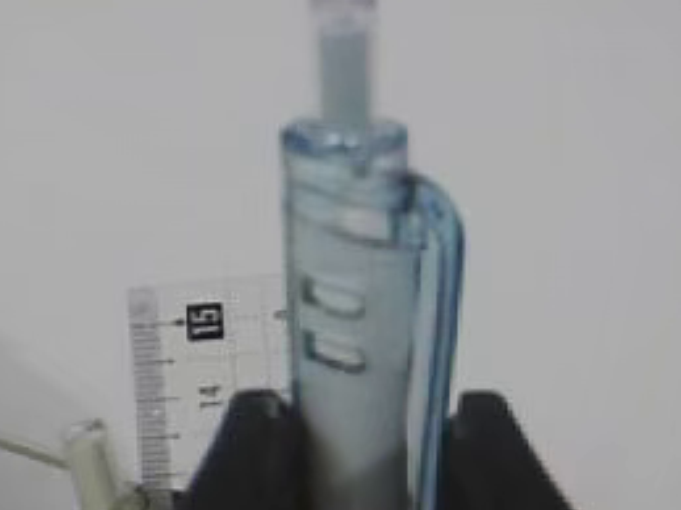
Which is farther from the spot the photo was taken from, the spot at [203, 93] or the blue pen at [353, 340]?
the spot at [203, 93]

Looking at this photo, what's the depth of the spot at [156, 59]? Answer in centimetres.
54.1 centimetres

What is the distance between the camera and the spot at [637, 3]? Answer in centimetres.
59.6 centimetres

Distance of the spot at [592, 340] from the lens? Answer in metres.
0.383 metres

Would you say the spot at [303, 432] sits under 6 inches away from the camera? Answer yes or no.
yes

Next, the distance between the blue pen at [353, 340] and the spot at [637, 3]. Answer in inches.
20.6 inches

